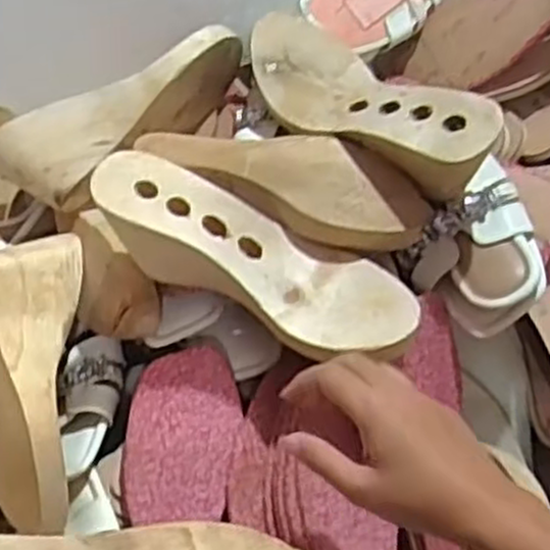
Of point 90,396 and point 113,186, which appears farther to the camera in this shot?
point 90,396

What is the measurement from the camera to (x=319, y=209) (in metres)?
0.557

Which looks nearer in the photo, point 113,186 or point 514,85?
point 113,186

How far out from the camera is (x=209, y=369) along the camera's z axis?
58.9cm

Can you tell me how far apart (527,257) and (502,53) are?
189 mm

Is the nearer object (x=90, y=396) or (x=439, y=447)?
(x=439, y=447)

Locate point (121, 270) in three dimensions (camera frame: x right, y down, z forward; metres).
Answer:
(-0.114, -0.003, 0.593)

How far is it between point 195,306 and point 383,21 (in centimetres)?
28.7

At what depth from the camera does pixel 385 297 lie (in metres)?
0.533

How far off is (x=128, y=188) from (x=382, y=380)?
0.217 m

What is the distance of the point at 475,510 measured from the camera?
0.387m

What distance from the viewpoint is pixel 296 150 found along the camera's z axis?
58.1 centimetres

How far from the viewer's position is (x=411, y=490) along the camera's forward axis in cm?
39.8

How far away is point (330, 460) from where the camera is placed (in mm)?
428

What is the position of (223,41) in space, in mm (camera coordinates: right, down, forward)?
(-42, -193, 655)

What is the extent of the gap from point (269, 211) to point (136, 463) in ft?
0.671

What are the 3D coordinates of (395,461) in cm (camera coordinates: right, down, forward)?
(5.9, 9.2, 40.2)

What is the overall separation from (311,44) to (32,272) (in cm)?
28.3

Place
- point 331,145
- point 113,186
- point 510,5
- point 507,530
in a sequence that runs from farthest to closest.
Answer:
1. point 510,5
2. point 331,145
3. point 113,186
4. point 507,530

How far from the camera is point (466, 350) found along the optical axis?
2.065 feet

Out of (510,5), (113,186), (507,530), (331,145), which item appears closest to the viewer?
(507,530)

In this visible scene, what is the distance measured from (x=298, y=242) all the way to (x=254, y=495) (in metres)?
0.179

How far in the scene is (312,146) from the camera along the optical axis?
1.914 feet
